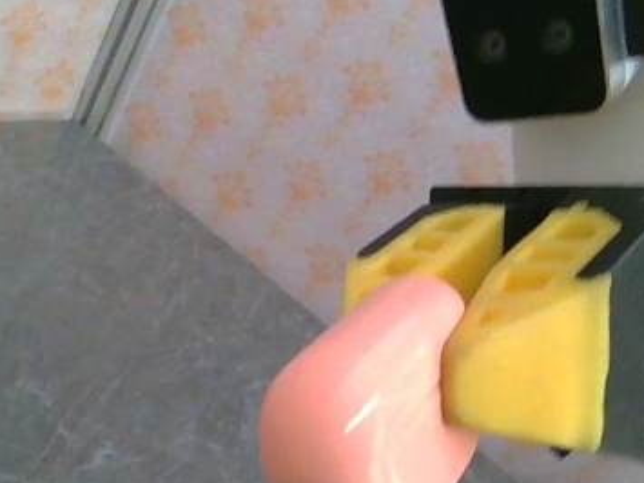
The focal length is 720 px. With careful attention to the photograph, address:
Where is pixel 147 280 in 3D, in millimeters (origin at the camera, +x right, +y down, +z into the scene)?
(-158, 36, 644)

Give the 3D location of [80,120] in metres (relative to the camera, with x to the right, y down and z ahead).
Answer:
(-0.289, -0.143, 0.863)

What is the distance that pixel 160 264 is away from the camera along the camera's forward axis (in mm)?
680

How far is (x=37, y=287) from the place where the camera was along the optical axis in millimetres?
549

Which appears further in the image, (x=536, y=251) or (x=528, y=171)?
(x=528, y=171)

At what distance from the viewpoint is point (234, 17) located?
0.800m

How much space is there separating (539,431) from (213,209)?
74.0 cm

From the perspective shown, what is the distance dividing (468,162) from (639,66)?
54.4cm

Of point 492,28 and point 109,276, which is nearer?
point 492,28

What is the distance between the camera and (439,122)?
735 millimetres

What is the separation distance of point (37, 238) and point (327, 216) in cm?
31.6

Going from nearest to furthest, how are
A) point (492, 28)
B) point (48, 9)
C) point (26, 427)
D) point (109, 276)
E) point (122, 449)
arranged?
1. point (492, 28)
2. point (26, 427)
3. point (122, 449)
4. point (109, 276)
5. point (48, 9)

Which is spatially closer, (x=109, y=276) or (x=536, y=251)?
(x=536, y=251)

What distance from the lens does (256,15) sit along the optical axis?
2.595ft

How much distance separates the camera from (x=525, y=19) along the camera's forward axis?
186mm

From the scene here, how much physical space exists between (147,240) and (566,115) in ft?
1.858

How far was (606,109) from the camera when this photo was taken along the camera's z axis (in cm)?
19.8

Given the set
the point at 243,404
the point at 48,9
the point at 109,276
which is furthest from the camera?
the point at 48,9

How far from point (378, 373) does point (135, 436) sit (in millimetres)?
400

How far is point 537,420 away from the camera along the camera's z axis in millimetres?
131

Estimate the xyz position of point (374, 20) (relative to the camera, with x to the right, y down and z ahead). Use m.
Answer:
(0.052, -0.219, 0.744)

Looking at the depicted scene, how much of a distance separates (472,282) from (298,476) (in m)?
0.079

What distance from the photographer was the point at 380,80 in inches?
29.59
